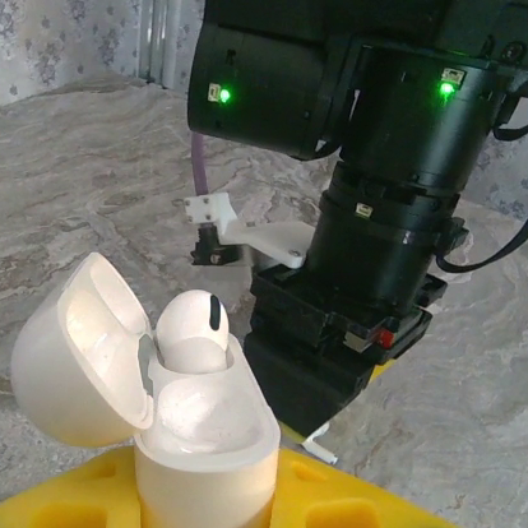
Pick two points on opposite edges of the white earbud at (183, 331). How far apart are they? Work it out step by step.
True size: about 1.4 cm
Edges: (156, 331), (228, 331)
Size in pixels = 228 - 156 = 72 px
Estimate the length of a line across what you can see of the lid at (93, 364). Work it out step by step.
True size: about 2.2 cm
Edges: (38, 309), (151, 422)
Size in pixels = sqrt((151 - 38)^2 + (422 - 309)^2) = 160 px
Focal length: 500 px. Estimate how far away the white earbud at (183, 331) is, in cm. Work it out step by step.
Distance from the camera = focal length * true size / size in pixels = 500 * 1.4 / 72 = 9.7 cm
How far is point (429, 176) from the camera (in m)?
0.203
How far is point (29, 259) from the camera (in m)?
0.389
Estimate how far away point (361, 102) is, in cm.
21.1
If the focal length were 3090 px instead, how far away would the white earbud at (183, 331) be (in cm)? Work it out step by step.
Distance from the camera = focal length * true size / size in pixels = 3090 * 1.4 / 72 = 60.1 cm
